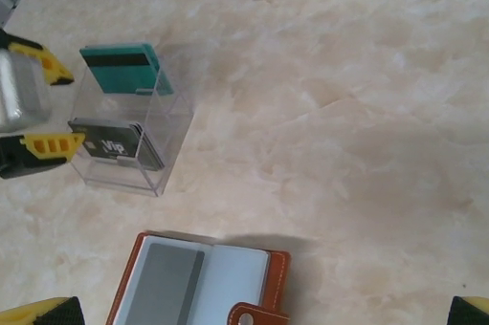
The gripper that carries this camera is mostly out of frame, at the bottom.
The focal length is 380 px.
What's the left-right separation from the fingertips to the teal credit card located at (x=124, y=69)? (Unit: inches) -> 5.3 left
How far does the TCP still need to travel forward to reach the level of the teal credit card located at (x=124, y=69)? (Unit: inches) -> 12.0
